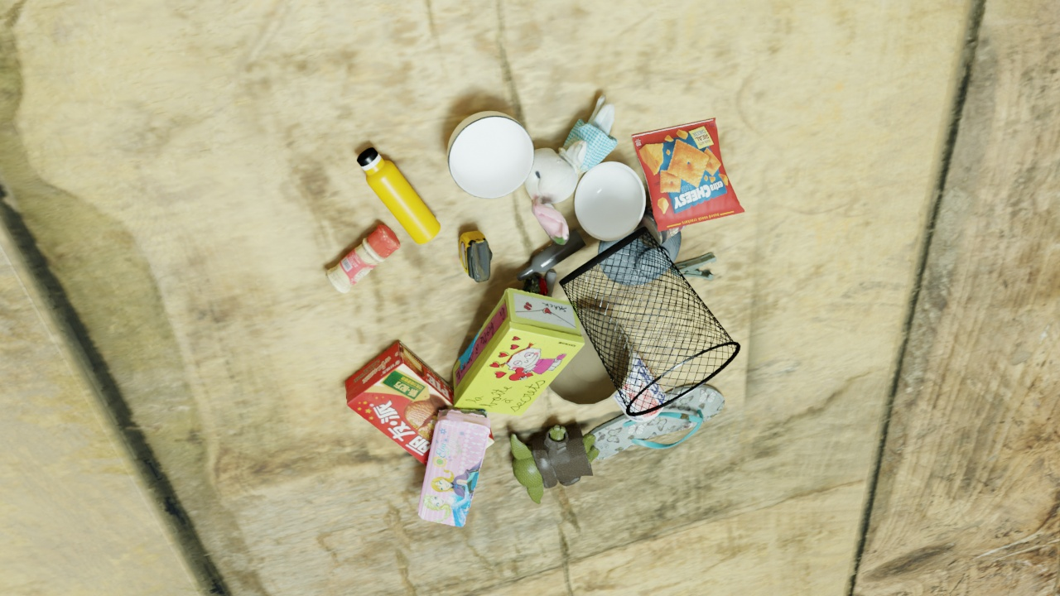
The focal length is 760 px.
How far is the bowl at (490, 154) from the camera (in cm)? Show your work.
Edges: (490, 111), (490, 198)
Real size ≈ 11.5 cm
Size in pixels = 198 - 111 = 87 px
Depth = focal length * real size / size in pixels = 760 * 11.5 / 87 = 100.5 cm
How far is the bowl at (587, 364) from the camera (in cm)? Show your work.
Edges: (588, 334), (555, 393)
Real size ≈ 10.7 cm
Size in pixels = sqrt((588 - 555)^2 + (393 - 334)^2) = 68 px
Depth = focal length * real size / size in pixels = 760 * 10.7 / 68 = 119.6 cm
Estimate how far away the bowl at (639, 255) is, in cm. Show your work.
Edges: (600, 264), (677, 254)
Real size ≈ 11.9 cm
Size in pixels = sqrt((677 - 600)^2 + (264 - 254)^2) = 78 px
Depth = focal length * real size / size in pixels = 760 * 11.9 / 78 = 115.9 cm
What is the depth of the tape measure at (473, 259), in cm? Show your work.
Edges: (469, 231), (482, 282)
Real size ≈ 7.5 cm
Size in pixels = sqrt((482 - 469)^2 + (282 - 231)^2) = 53 px
Depth = focal length * real size / size in pixels = 760 * 7.5 / 53 = 107.5 cm
